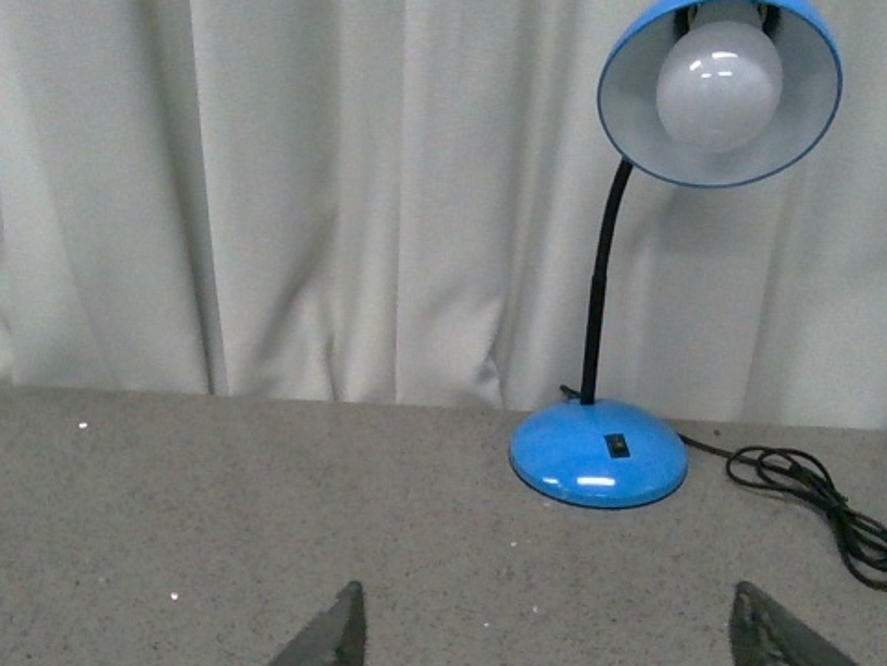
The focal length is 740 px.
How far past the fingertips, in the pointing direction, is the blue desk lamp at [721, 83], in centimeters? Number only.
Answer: 31.1
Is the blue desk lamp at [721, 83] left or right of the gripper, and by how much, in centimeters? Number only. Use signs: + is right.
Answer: +10.9
